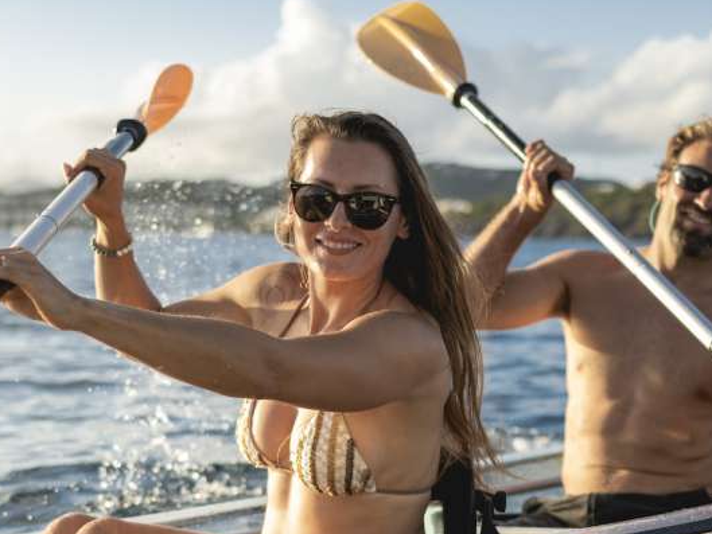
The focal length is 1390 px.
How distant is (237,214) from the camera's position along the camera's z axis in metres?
7.88

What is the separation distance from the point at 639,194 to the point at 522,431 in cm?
3942

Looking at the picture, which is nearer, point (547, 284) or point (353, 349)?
point (353, 349)

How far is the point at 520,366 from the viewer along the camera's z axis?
50.1 ft

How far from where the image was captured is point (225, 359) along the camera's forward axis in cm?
310

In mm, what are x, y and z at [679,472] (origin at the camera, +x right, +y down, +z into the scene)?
(1192, 767, 5239)

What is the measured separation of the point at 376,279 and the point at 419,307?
14 centimetres

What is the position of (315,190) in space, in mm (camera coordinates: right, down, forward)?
(-106, -197, 3612)

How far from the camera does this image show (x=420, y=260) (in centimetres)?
371

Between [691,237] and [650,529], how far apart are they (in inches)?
66.3

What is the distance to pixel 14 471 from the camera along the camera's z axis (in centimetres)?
791

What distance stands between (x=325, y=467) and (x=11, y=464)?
502 cm

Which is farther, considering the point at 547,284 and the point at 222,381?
the point at 547,284

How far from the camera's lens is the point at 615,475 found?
525 centimetres

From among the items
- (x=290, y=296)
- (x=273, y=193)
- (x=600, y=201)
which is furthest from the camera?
(x=600, y=201)

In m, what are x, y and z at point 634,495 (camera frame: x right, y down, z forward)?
(1.01, 0.84, 5.13)

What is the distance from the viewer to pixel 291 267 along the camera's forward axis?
4.35 m

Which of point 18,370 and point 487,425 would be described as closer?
point 487,425

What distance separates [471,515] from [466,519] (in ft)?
0.08

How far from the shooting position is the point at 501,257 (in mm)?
5376

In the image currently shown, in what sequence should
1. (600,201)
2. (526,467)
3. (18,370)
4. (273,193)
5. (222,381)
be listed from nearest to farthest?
(222,381) < (526,467) < (273,193) < (18,370) < (600,201)

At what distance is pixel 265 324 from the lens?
413 cm

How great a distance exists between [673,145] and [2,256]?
3223 mm
